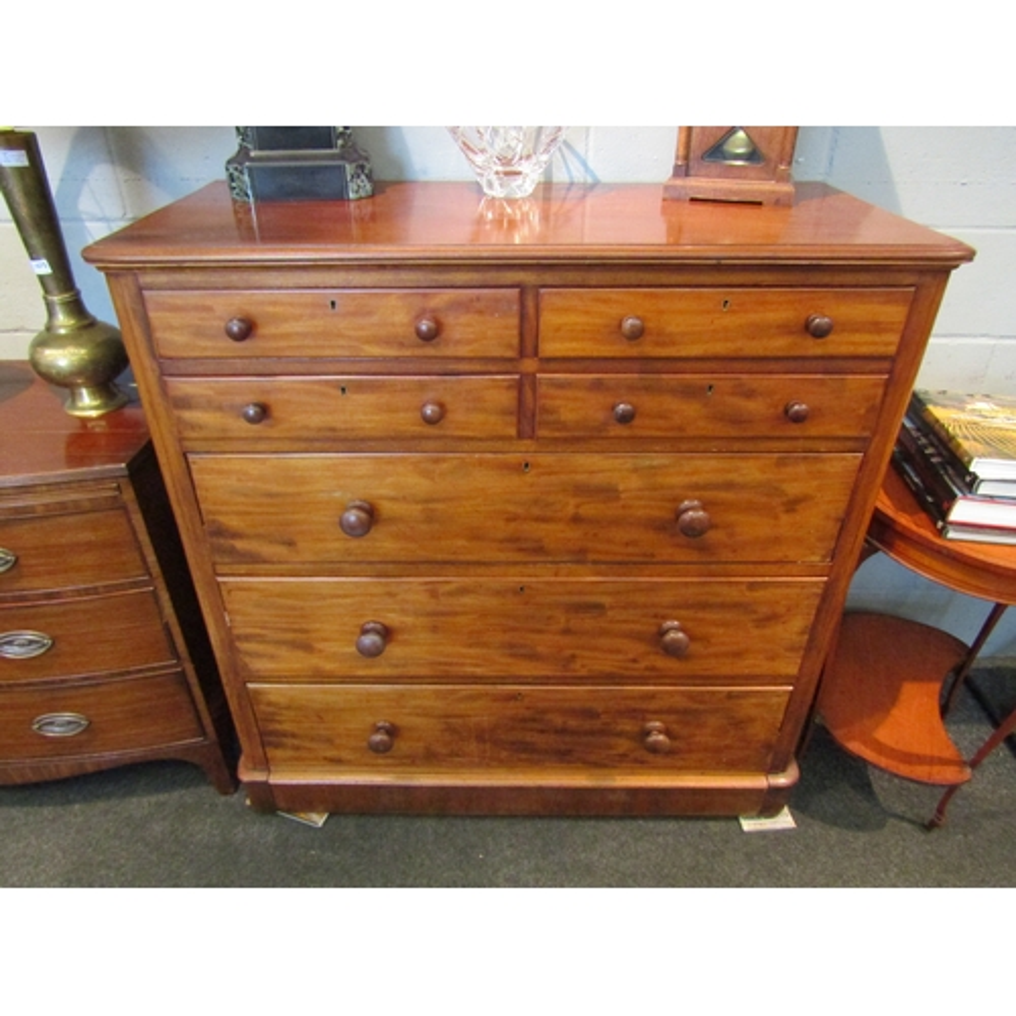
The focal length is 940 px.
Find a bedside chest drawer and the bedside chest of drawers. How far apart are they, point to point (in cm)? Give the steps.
Bedside chest drawer: pixel (525, 509), depth ≈ 141.4 cm
Bedside chest of drawers: pixel (525, 482), depth ≈ 139.3 cm
Gap in the image plane ≈ 3.9 cm
Depth gap = 141.4 - 139.3 = 2.1 cm
Distance = √(gap in the image plane² + depth gap²) = √(3.9² + 2.1²) = 4.4 cm
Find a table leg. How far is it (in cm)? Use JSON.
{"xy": [974, 655], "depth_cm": 190.9}
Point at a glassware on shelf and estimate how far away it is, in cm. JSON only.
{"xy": [509, 155], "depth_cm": 147.0}
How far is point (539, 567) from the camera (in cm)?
147.4
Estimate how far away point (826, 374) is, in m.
1.312
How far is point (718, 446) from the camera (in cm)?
136.5
